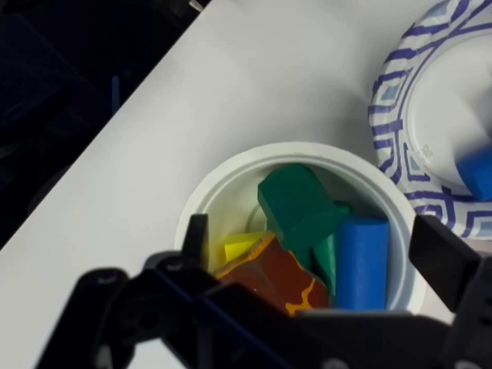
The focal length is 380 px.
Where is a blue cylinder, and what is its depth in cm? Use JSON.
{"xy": [362, 264], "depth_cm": 24.5}
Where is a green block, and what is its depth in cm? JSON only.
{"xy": [293, 197], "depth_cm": 23.7}
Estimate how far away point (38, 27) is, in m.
1.116
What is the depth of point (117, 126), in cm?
30.2
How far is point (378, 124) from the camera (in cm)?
23.0
